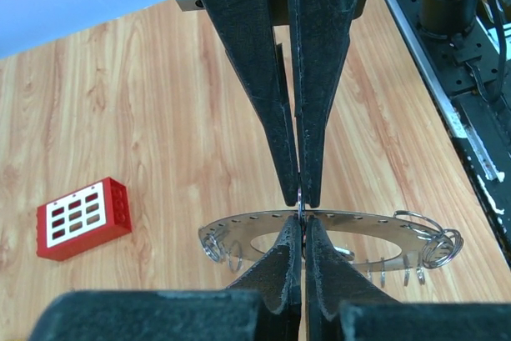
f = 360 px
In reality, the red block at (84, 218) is 2.7 inches wide.
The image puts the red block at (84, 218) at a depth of 15.8 inches.
